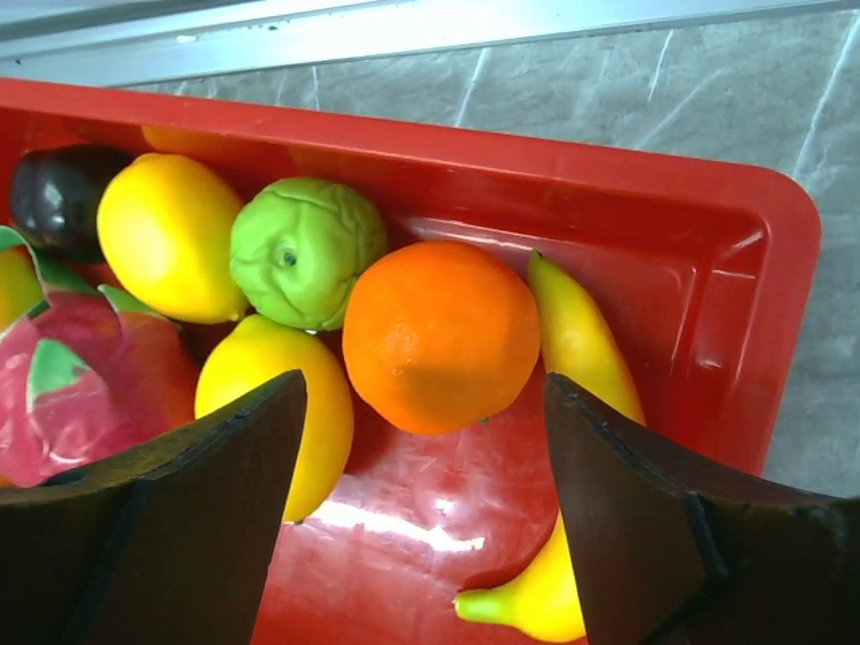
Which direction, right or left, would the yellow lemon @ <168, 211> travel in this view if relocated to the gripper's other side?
Right
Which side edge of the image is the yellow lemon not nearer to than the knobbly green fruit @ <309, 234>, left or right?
Right
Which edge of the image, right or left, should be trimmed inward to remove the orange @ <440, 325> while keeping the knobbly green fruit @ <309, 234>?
Right
